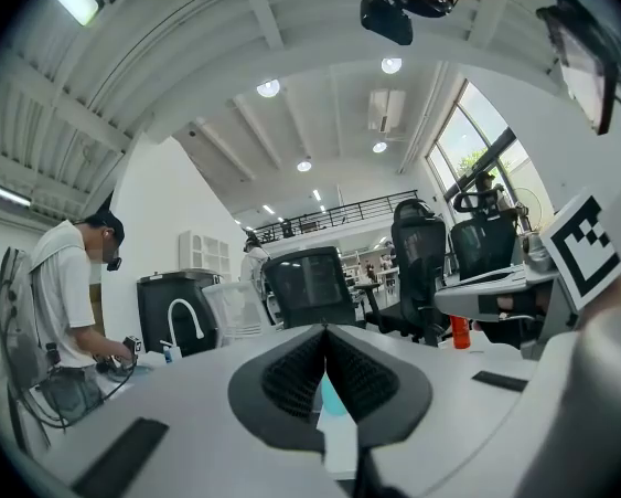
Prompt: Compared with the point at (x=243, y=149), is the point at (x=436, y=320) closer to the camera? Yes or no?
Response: yes

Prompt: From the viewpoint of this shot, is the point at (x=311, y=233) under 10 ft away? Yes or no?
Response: no

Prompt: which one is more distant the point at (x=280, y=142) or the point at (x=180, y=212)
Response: the point at (x=280, y=142)

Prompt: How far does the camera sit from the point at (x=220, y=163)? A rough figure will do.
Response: ~18 ft

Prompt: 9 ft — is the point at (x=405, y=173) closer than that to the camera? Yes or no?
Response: no

